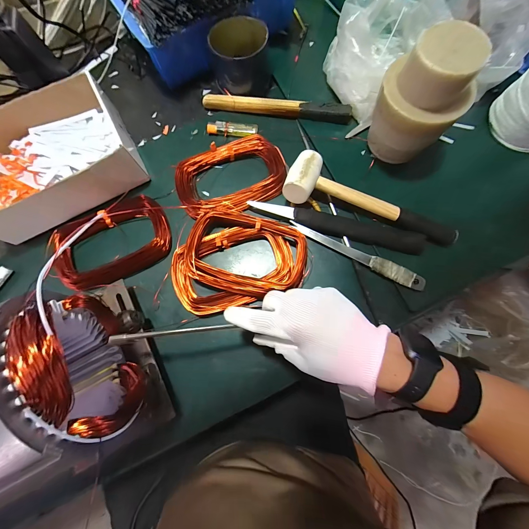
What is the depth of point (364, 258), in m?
0.369
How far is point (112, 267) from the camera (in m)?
0.372
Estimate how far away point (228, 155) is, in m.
0.396
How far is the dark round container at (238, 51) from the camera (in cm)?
44.0
